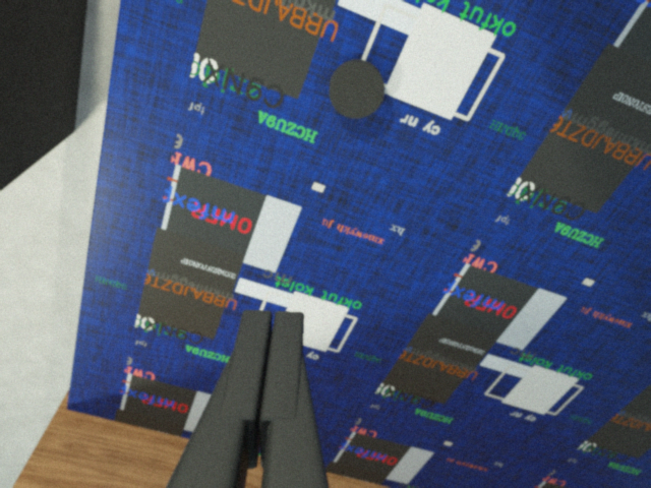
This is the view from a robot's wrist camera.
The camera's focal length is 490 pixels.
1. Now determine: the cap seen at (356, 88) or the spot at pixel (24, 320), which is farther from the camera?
the spot at pixel (24, 320)
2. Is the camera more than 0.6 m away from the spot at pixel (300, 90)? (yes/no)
no
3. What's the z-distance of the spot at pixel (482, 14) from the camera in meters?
0.370 m
